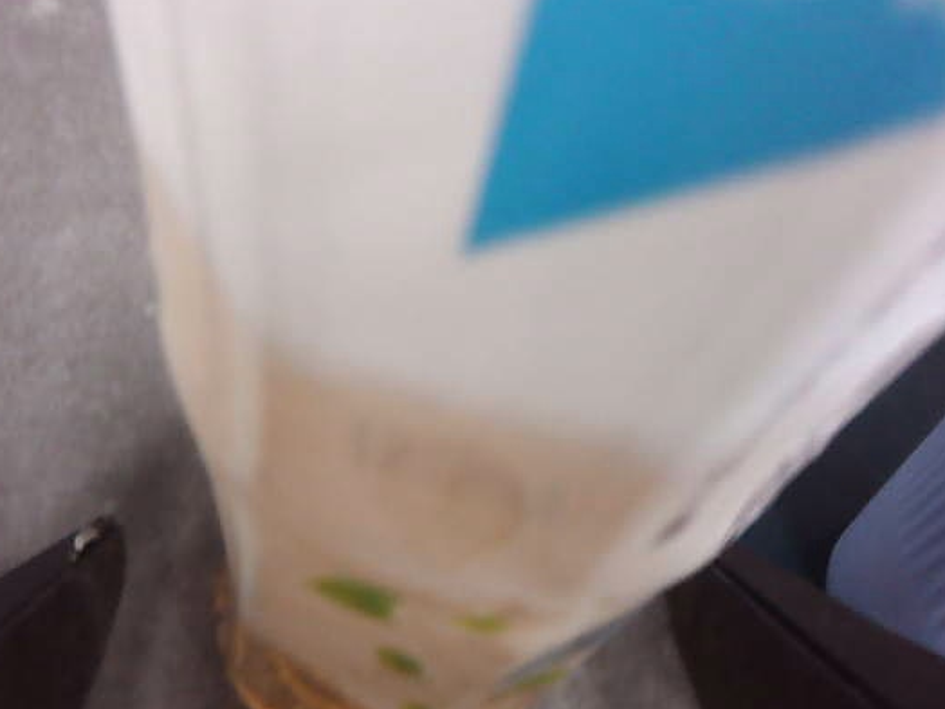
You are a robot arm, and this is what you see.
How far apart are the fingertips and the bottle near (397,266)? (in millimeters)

The gap is 79 millimetres.

